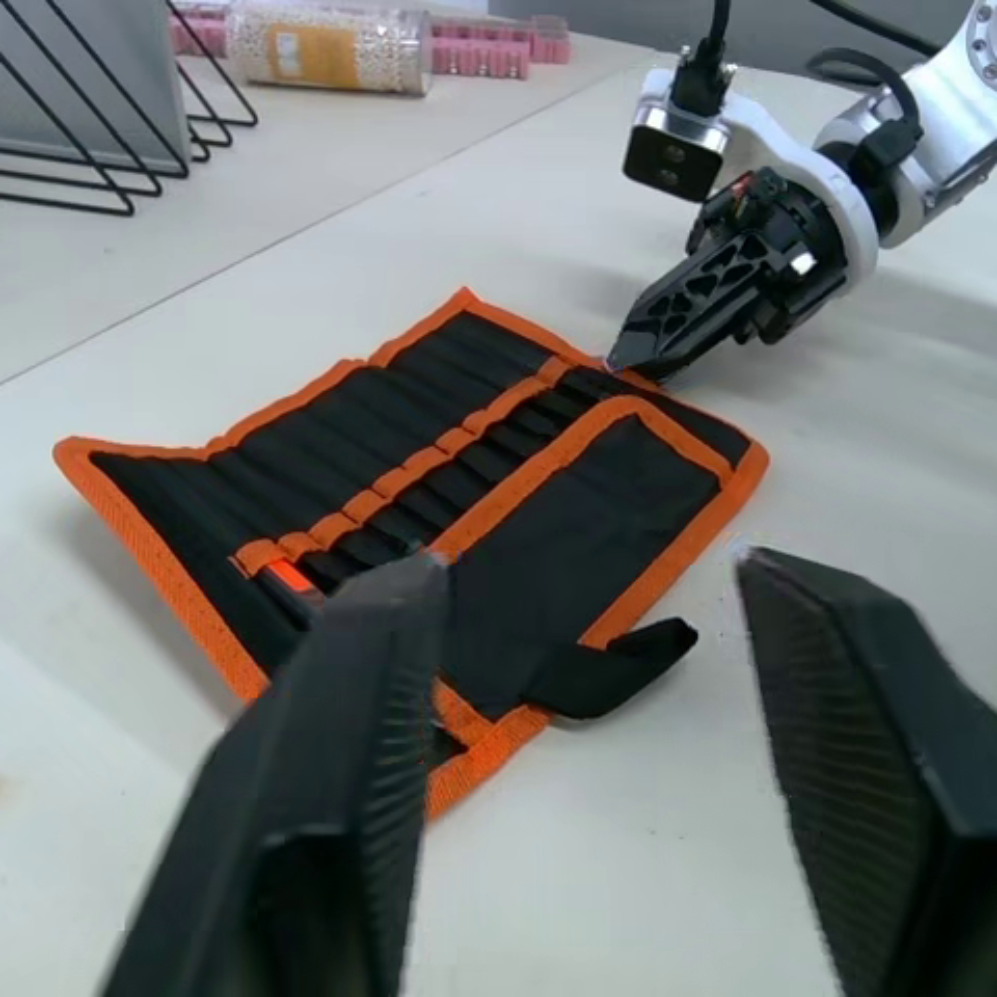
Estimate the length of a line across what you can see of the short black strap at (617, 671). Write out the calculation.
True size: about 4.8 cm
Edges: (523, 696), (684, 655)
Size in the image = sqrt((684 - 523)^2 + (696 - 655)^2) = 166 px
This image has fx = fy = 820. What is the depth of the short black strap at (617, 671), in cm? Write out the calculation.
Distance from the camera = focal length * true size / size in the image = 820 * 4.8 / 166 = 23.7 cm
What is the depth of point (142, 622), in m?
0.232
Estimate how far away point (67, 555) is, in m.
0.248
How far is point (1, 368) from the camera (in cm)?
32.4
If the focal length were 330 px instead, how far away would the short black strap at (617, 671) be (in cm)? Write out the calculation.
Distance from the camera = focal length * true size / size in the image = 330 * 4.8 / 166 = 9.5 cm
